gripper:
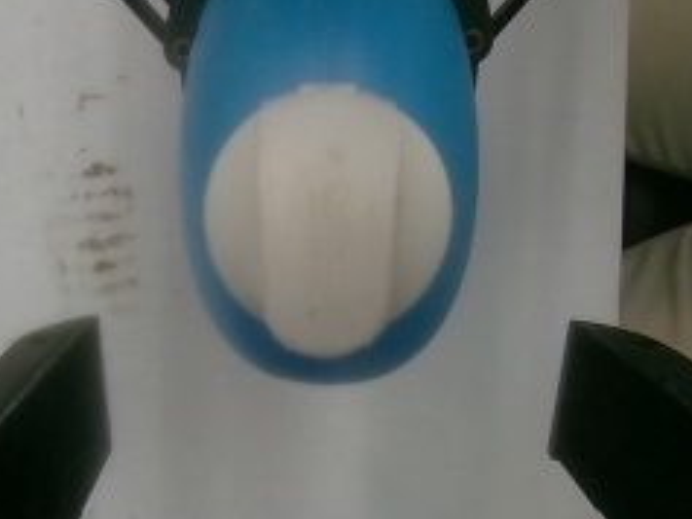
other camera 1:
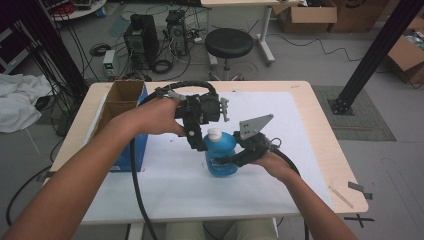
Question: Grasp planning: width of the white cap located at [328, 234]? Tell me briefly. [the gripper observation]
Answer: The physical width of the white cap located at [328, 234] comes out to 3.2 cm.

